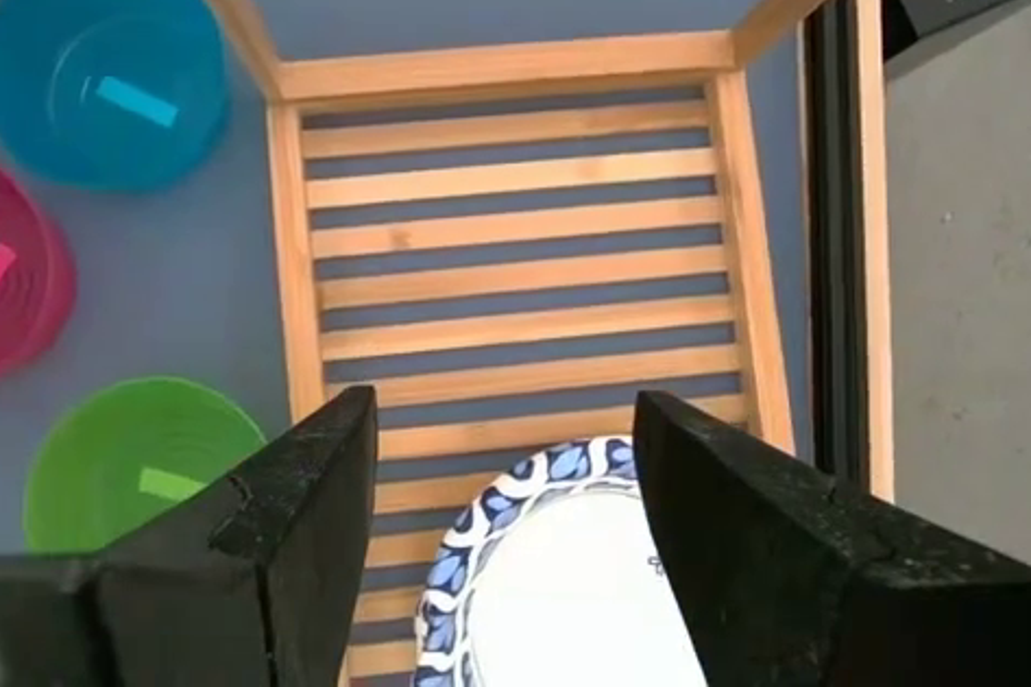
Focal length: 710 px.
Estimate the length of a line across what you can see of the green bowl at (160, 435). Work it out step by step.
Physical span ≈ 10.3 cm
Opposite edges: (25, 516), (223, 397)
Apparent span = sqrt((223 - 25)^2 + (516 - 397)^2) = 231 px
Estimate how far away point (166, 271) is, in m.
0.364
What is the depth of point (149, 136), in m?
0.368
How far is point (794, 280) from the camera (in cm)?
37.6
